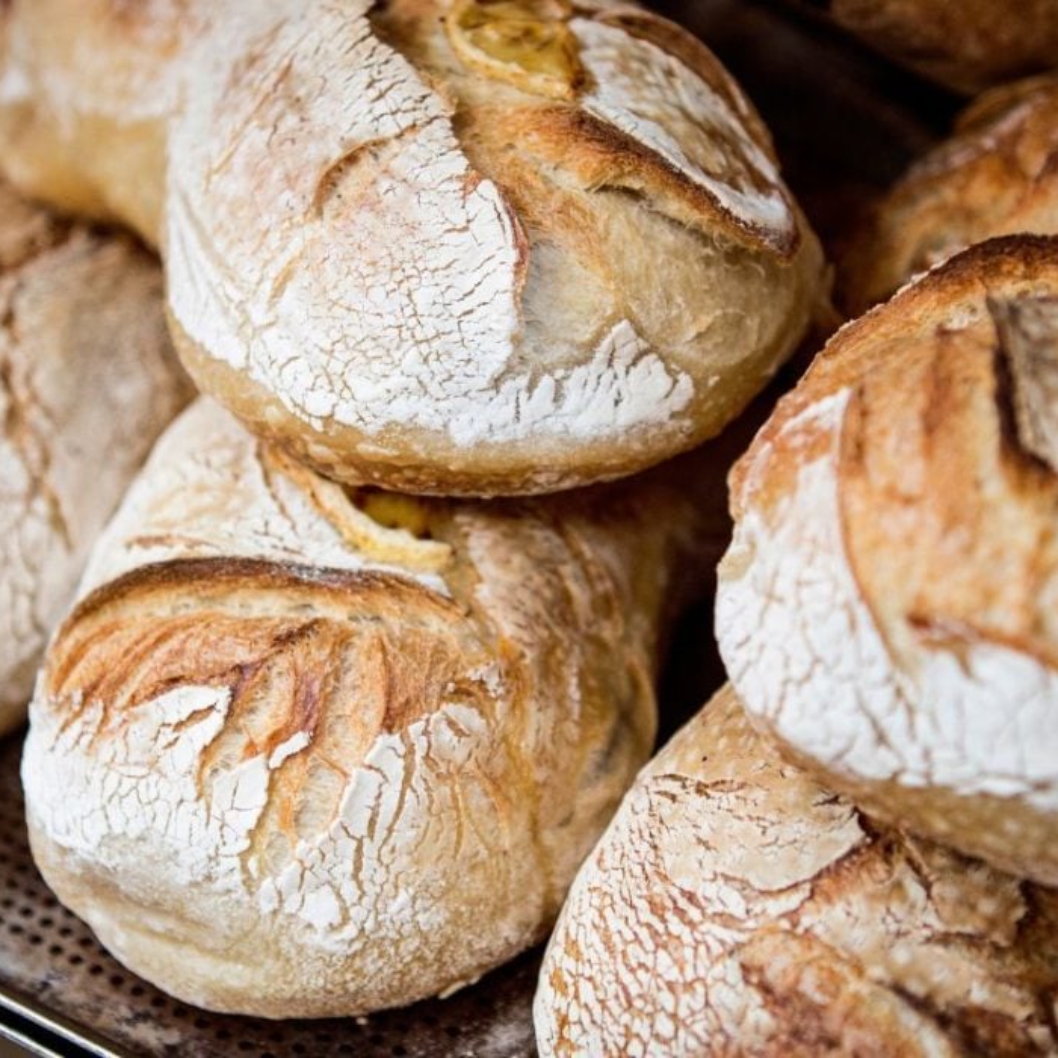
Quick one: depth of the crusty bread loaf seen at (343,721)? In cm, please.
43.4
In terms of distance from the camera, does pixel (260,739) exceed pixel (874,614)?
Yes
Pixel (452,260) — depth? In cm, please.
42.3
From this vantage point, how far off is pixel (987,779)? In cm, please.
35.4
